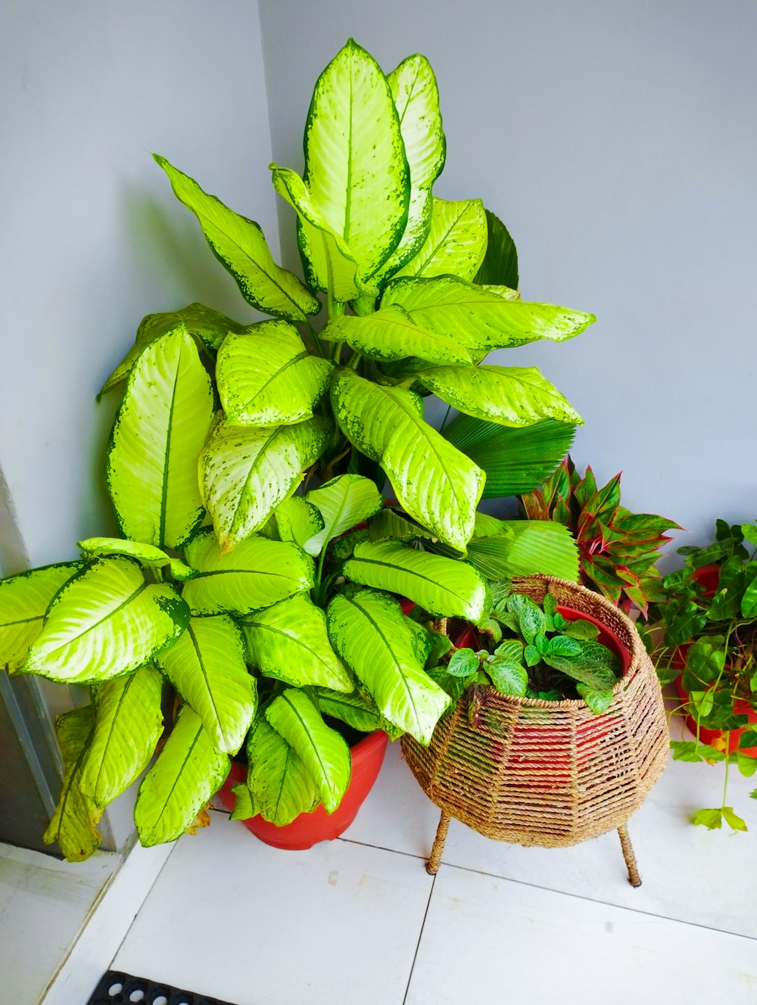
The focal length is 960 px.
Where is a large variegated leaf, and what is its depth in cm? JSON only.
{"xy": [357, 158], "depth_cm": 106.0}
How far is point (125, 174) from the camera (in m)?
1.125
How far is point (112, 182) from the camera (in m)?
1.108
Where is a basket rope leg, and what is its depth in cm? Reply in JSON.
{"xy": [630, 857], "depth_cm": 131.5}
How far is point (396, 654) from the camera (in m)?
1.091
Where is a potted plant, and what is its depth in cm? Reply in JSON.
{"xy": [716, 655], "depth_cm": 140.7}
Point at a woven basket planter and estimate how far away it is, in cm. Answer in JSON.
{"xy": [550, 748], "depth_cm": 115.5}
